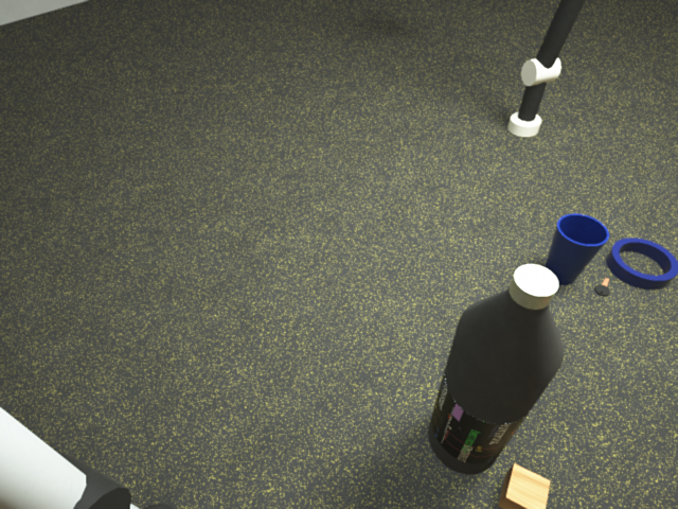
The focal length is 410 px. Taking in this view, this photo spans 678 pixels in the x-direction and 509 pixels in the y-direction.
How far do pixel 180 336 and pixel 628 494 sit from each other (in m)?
0.627

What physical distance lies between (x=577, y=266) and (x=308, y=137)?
0.684 m

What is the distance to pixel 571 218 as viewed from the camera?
0.653 m

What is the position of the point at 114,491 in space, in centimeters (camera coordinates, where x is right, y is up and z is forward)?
(-17.0, -18.0, 31.2)

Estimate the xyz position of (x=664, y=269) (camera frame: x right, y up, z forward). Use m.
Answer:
(0.547, -0.026, 0.689)

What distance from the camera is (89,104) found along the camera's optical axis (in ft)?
4.057

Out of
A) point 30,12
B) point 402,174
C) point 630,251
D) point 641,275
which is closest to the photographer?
point 641,275

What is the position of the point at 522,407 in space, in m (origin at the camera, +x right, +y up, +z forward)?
(0.161, -0.134, 0.359)

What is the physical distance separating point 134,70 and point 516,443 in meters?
1.543

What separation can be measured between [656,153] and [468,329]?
88.8 centimetres

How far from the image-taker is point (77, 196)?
918 millimetres

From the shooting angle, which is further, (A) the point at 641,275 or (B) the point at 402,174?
(B) the point at 402,174

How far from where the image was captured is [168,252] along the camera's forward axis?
0.781 metres

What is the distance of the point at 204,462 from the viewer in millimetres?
517

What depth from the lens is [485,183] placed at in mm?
880

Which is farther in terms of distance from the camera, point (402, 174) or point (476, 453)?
point (402, 174)

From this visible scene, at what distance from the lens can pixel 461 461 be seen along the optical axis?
470 mm

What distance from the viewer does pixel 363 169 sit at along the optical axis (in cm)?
93.9

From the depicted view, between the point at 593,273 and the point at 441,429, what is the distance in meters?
0.430

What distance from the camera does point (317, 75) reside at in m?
1.301

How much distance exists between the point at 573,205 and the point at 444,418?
1.930 ft

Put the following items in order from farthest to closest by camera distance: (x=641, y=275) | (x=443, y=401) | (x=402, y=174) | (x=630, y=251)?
(x=402, y=174) → (x=630, y=251) → (x=641, y=275) → (x=443, y=401)
